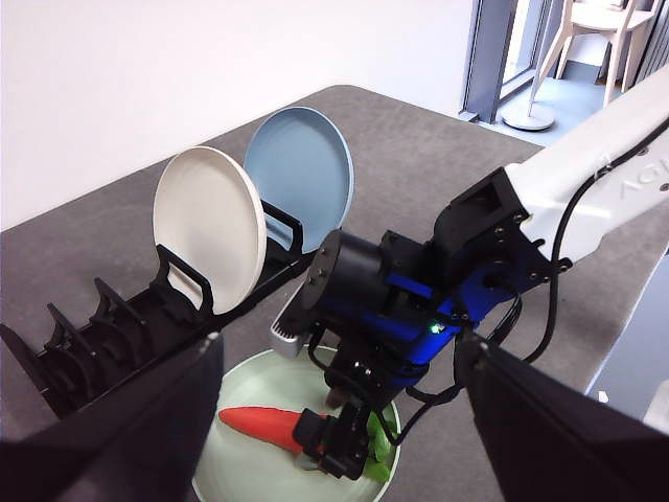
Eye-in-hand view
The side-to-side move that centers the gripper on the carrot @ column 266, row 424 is 2.9 inches to the left.
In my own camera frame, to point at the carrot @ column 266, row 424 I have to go down.
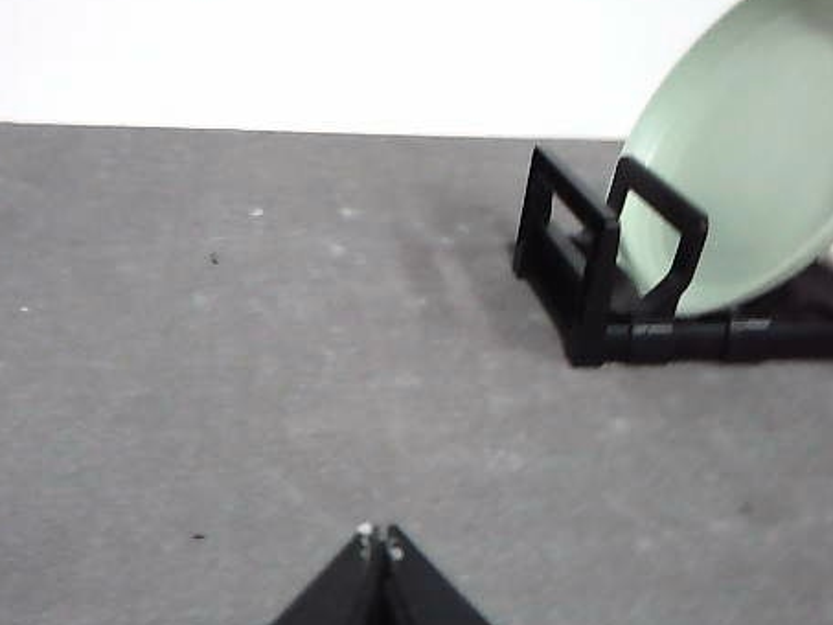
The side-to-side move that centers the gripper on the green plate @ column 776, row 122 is 8.4 inches to the right.
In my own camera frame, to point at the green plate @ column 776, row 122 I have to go up.
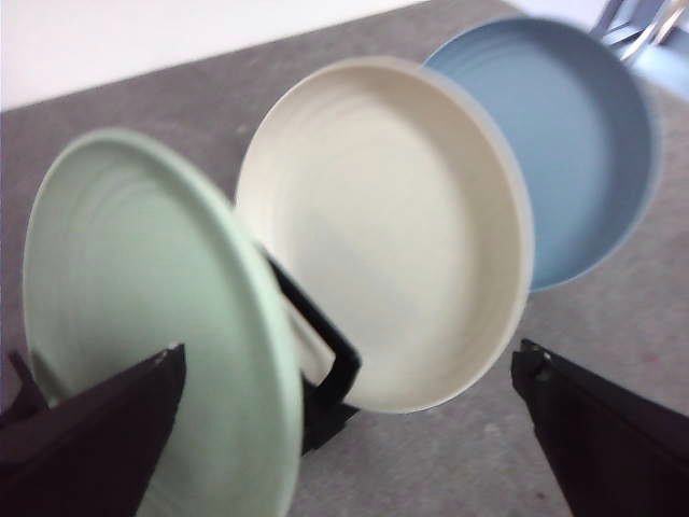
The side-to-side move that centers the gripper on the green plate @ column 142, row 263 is 3.9 inches to the left.
